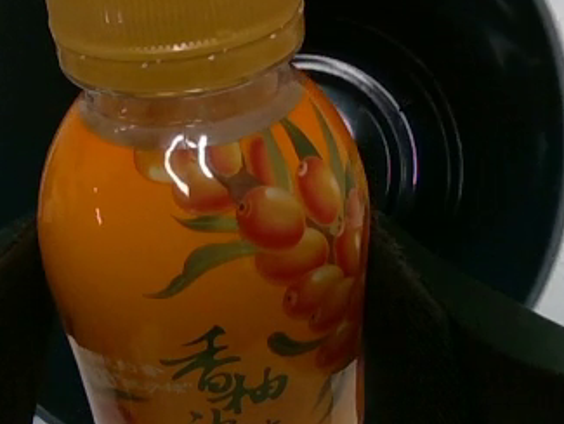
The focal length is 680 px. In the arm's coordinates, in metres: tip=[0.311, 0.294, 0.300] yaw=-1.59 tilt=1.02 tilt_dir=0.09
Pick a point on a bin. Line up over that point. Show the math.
Bin: pixel (500, 28)
Going straight down, the gripper lands at: (211, 218)
Gap right in the image: about 0.075 m
Gap up in the image: about 0.059 m
Image right, in the arm's axes = (cos(yaw), sin(yaw)) = (cos(-1.59), sin(-1.59)) = (-0.019, -1.000)
Image up, in the arm's axes = (-sin(yaw), cos(yaw)) = (1.000, -0.019)
Move = gap right * image right + gap up * image up = 0.075 * (-0.019, -1.000) + 0.059 * (1.000, -0.019) = (0.058, -0.076) m
Goal = tip + move = (0.311, 0.294) + (0.058, -0.076) = (0.369, 0.218) m
Distance to move = sqrt(0.058^2 + (-0.076)^2) = 0.096 m
Already lined up (within 0.02 m)? 0.096 >= 0.02, so no
